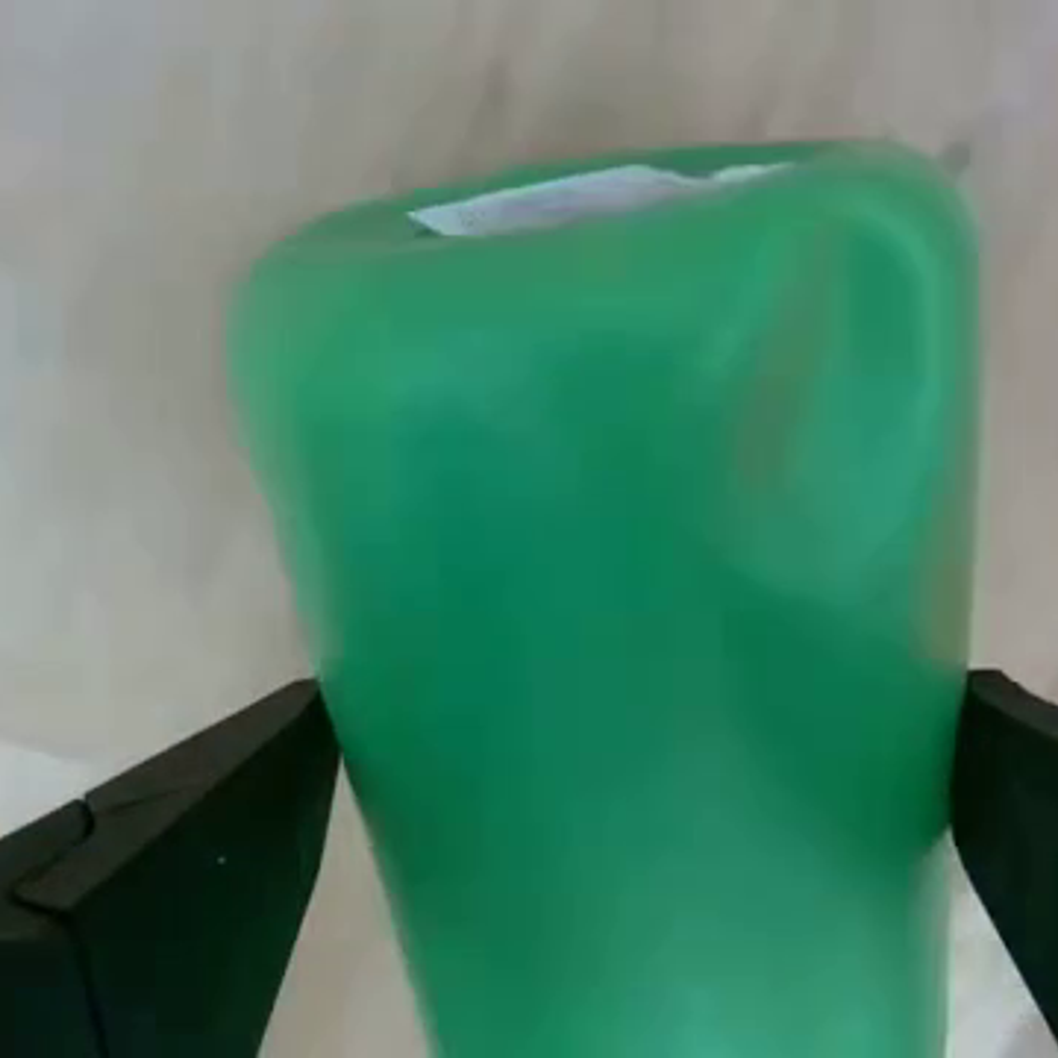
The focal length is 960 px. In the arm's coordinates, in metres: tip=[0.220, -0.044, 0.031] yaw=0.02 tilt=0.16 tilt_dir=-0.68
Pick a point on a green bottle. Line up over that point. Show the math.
Green bottle: at (621, 559)
Spot straight below the gripper: (627, 704)
Gap right in the picture ~ -0.004 m
Gap up in the picture ~ 0.024 m
Picture right, in the arm's axes = (cos(yaw), sin(yaw)) = (cos(0.02), sin(0.02)) = (1.000, 0.020)
Picture up, in the arm's axes = (-sin(yaw), cos(yaw)) = (-0.020, 1.000)
Move = gap right * picture right + gap up * picture up = -0.004 * (1.000, 0.020) + 0.024 * (-0.020, 1.000) = (-0.004, 0.024) m
Target = tip + move = (0.220, -0.044) + (-0.004, 0.024) = (0.216, -0.020) m
Distance to move = sqrt((-0.004)**2 + 0.024**2) = 0.024 m
Already lined up (within 0.02 m)? 0.024 >= 0.02, so no
